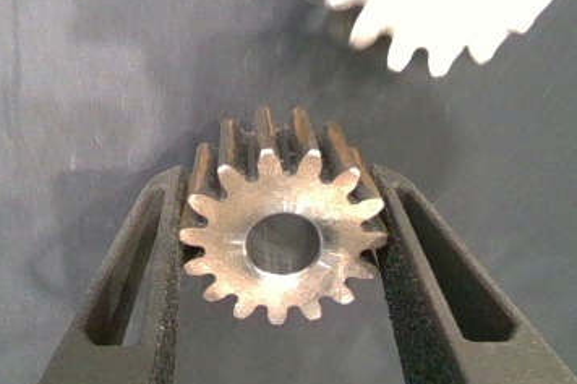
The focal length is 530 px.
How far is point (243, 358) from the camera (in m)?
0.173
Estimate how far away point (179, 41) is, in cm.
13.3
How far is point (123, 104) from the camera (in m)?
0.139
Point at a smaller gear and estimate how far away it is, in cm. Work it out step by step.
Position in the image: (276, 248)
Edge pixels: (186, 197), (387, 236)
Span in pixels = √((387 − 186)² + (236 − 197)²) = 205 px
True span ≈ 4.0 cm
Distance from the camera = focal length × true span / span in pixels = 530 × 4.0 / 205 = 10.3 cm
